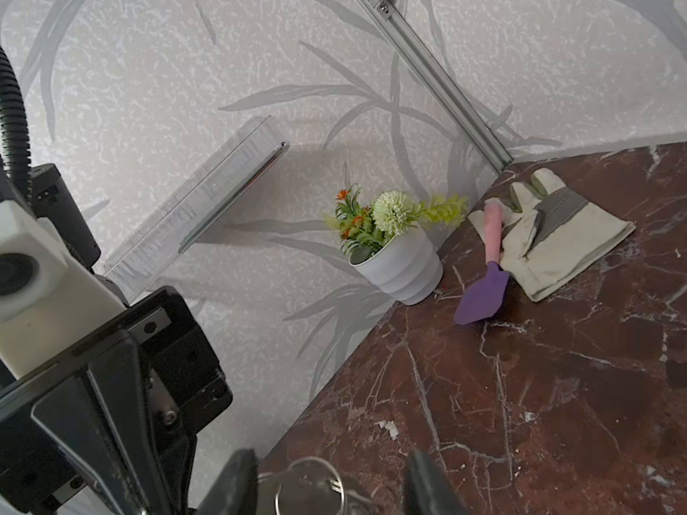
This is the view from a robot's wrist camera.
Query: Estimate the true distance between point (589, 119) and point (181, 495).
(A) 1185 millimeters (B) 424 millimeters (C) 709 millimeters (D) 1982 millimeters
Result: (C)
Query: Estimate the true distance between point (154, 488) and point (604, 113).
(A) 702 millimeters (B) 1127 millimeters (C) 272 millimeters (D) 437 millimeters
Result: (A)
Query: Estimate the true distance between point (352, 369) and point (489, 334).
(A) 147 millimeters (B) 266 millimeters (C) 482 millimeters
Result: (B)
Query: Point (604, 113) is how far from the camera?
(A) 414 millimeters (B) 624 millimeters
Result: (B)
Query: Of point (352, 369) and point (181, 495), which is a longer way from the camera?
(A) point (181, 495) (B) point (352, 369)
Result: (B)
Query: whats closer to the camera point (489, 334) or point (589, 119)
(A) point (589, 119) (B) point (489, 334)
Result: (B)
